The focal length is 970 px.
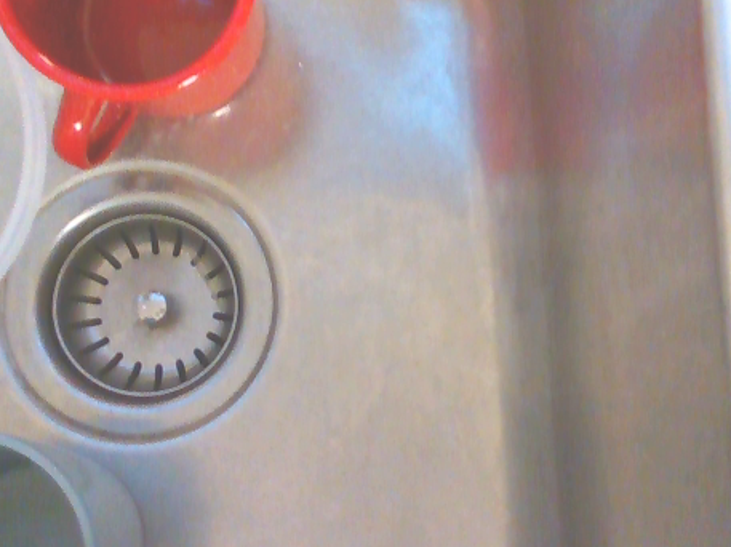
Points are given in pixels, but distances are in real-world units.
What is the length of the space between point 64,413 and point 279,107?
0.485 feet

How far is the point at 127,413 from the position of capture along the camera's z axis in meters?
0.385

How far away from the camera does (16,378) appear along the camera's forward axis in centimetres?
39.0

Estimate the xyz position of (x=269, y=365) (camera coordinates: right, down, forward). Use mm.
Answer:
(-38, 37, 384)

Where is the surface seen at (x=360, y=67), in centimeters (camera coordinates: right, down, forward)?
(-0.2, -8.3, 39.2)

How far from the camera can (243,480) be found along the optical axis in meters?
0.382

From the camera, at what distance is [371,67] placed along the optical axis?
15.43 inches

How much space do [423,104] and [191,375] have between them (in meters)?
0.142

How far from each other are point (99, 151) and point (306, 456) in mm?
141

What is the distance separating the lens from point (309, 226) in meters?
0.388

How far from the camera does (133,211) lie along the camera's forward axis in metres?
0.388

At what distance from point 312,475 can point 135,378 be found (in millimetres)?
80

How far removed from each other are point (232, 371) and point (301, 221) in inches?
2.58

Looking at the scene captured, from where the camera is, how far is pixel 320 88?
1.284 feet

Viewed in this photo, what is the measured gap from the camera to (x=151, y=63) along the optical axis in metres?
0.380

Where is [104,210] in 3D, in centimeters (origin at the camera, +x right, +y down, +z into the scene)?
(-10.3, -2.5, 38.7)

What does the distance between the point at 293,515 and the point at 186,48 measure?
187mm

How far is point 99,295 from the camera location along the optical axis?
1.275 feet
